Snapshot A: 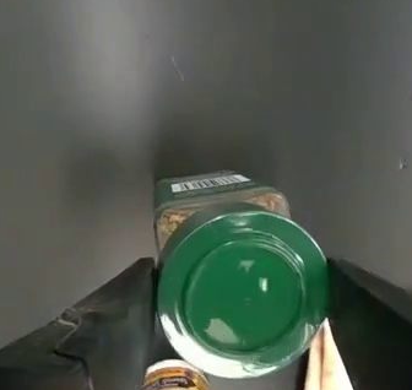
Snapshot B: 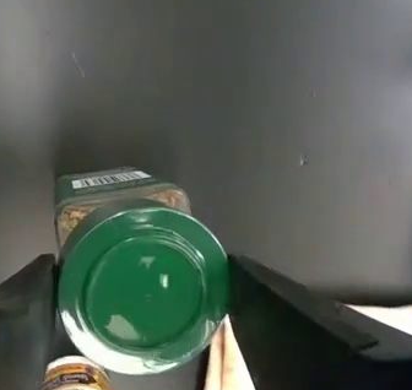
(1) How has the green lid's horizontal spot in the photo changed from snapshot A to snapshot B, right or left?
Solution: left
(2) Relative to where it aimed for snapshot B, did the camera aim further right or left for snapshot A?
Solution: left
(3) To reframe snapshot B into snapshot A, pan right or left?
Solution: left
